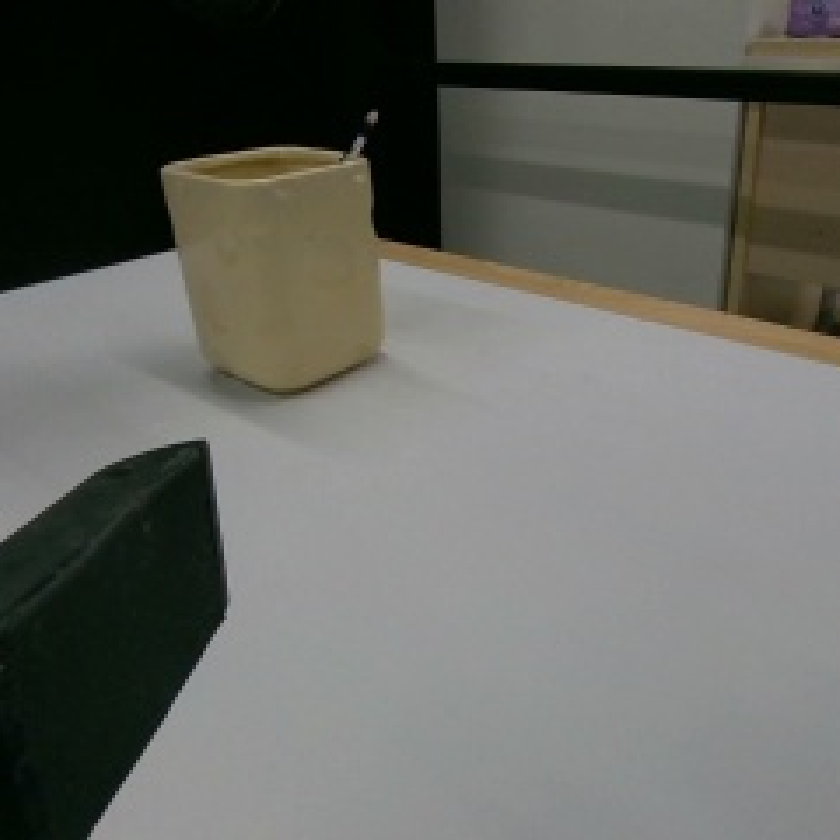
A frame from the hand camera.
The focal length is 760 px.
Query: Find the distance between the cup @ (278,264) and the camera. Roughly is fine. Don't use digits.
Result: thirty-six centimetres
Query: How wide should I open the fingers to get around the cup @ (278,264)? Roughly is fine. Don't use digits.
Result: ten centimetres
